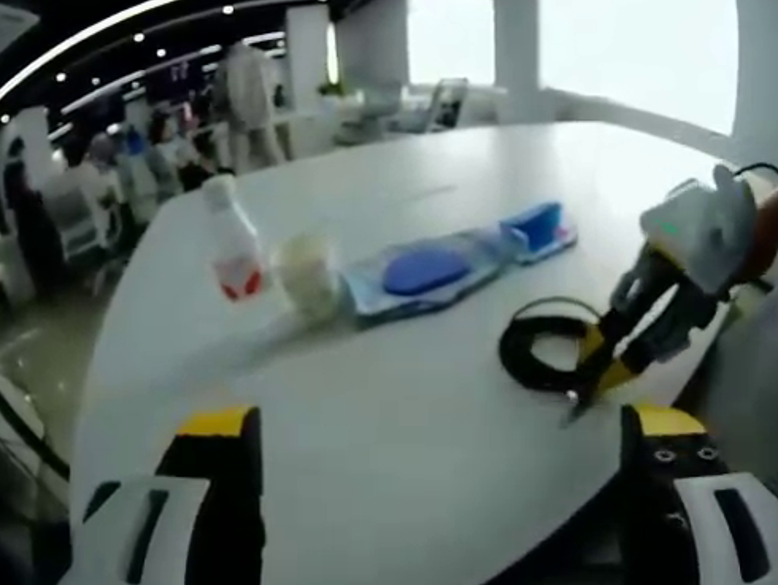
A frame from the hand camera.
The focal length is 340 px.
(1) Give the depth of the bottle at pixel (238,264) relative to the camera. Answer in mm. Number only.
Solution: 272
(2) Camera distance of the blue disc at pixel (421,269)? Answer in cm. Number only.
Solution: 41.4
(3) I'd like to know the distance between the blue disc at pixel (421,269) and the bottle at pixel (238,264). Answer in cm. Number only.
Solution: 21.6
